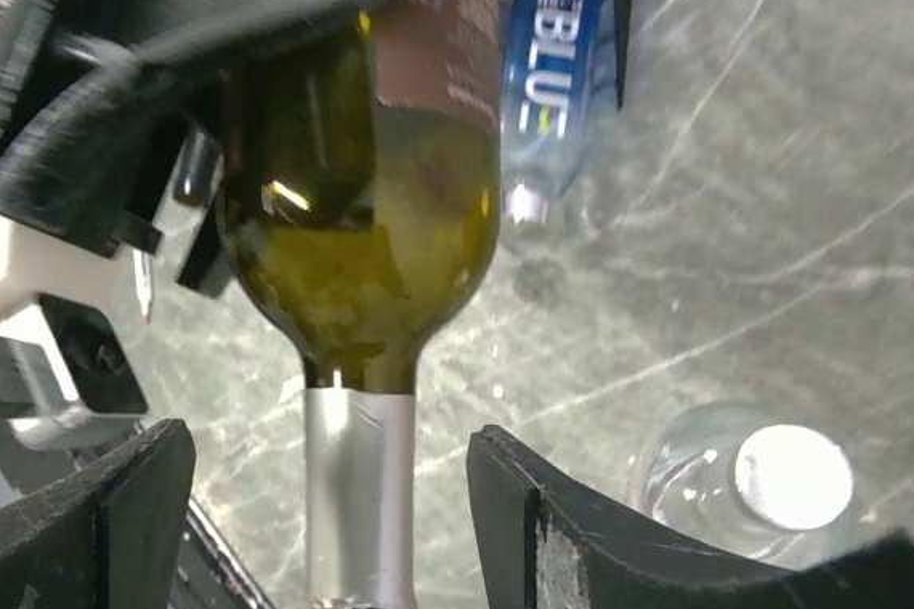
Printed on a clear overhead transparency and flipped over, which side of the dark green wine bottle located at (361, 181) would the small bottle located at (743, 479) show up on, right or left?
left
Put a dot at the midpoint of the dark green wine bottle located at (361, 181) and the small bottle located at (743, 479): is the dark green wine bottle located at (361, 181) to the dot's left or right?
left
